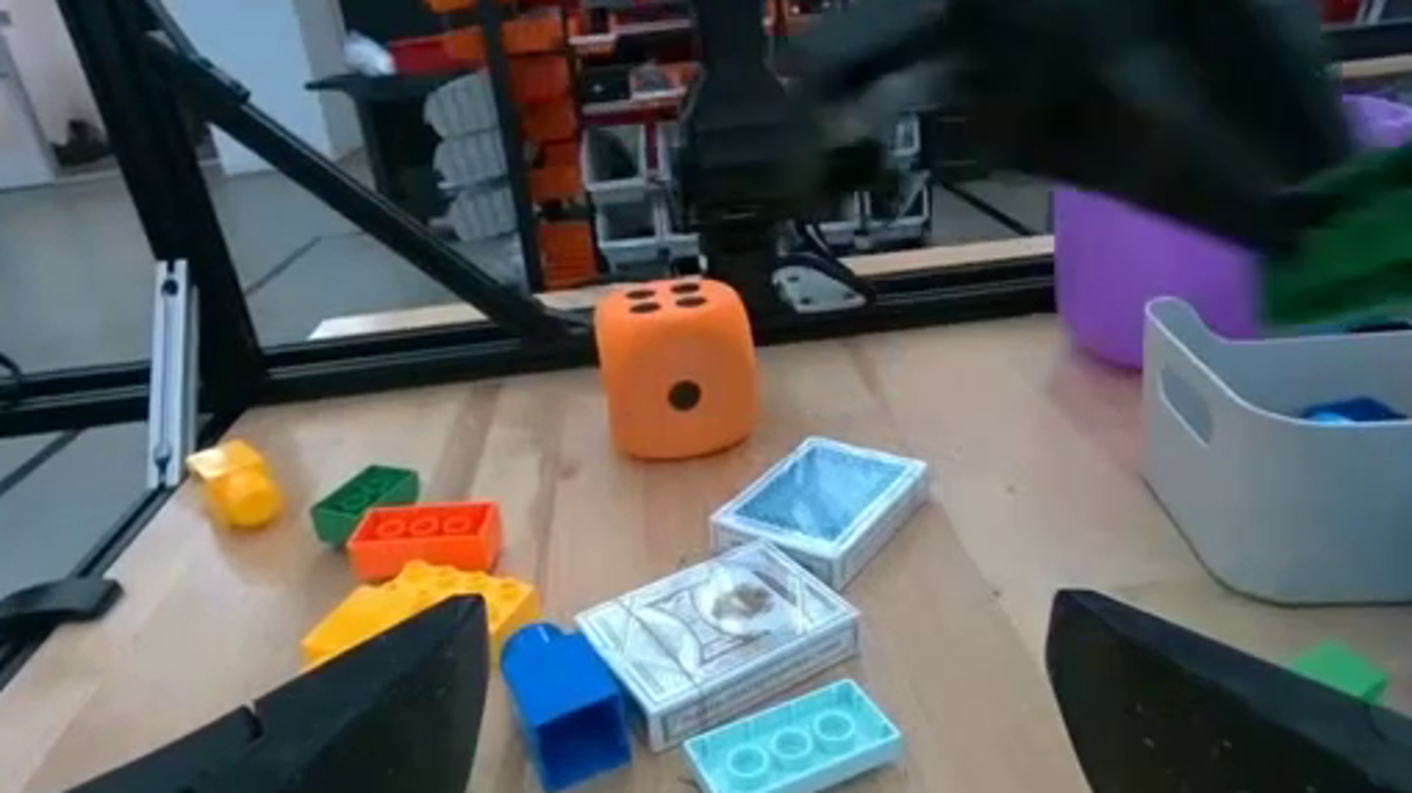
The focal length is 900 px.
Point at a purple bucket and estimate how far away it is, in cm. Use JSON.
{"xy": [1130, 259], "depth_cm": 49.1}
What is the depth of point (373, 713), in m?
0.07
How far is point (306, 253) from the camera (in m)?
3.69
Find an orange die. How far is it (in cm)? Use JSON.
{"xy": [672, 325], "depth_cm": 45.1}
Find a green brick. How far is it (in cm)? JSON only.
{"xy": [384, 486], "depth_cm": 45.4}
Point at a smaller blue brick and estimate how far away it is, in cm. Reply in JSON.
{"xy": [556, 672], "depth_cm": 30.5}
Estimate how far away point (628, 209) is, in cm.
239.9
